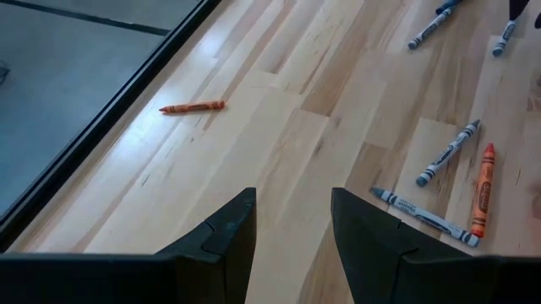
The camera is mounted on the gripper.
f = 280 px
Need to align with the bluish crayon at x=416, y=211: what's my horizontal and vertical correction in inches? Use a full sentence. Lining the jaws up with the bluish crayon at x=416, y=211 requires a translation of 4.5 in right and 2.8 in down.
How far does the reddish-orange crayon at x=482, y=198 sit from the gripper fingertips in inches? Use a full sentence. The gap between the jaw tips and the reddish-orange crayon at x=482, y=198 is about 8.2 in.
Measure how far the blue crayon at x=427, y=176 is from the gripper's fingertips. [inches] Use a full sentence. From the end effector fingertips to the blue crayon at x=427, y=176 it is 7.5 in.
How far does the hand need to go straight ahead to be even with the bluish crayon at x=416, y=211 in inches? Use a full sentence. Counting only the direction the gripper points, the bluish crayon at x=416, y=211 is ahead of the jaw tips by 4.3 in.
